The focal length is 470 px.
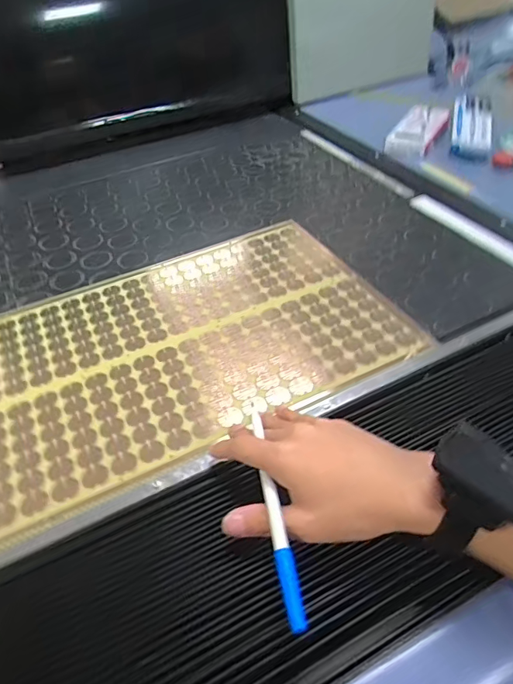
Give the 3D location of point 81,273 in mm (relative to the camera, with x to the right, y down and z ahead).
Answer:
(-232, -91, 625)

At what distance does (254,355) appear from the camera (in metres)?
0.49

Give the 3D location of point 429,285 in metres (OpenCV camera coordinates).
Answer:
(0.209, -0.069, 0.567)

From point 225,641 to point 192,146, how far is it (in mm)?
832

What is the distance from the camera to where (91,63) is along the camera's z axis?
179.8 cm

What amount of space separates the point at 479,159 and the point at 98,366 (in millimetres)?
711

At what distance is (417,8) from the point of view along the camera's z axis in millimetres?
1060

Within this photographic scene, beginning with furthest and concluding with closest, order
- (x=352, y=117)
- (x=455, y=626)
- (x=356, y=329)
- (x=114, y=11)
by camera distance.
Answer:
(x=114, y=11) > (x=352, y=117) > (x=356, y=329) > (x=455, y=626)

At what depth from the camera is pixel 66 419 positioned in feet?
1.48

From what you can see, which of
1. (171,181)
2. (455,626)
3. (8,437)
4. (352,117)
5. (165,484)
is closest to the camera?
(455,626)

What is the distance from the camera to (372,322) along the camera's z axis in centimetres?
51.8

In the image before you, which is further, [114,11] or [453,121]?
[114,11]

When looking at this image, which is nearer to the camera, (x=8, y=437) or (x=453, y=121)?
(x=8, y=437)

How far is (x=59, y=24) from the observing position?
1.71 meters

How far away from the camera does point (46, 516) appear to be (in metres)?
0.38

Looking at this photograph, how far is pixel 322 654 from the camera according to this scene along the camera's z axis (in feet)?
1.07

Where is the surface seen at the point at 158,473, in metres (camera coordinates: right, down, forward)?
(-0.084, 0.113, 0.404)

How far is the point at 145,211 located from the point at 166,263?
0.498 ft

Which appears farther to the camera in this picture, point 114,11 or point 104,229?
point 114,11

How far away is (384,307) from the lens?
0.53 meters

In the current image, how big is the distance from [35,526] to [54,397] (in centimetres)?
13.5

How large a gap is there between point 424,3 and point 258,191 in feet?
2.23

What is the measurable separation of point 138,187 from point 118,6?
4.446 ft
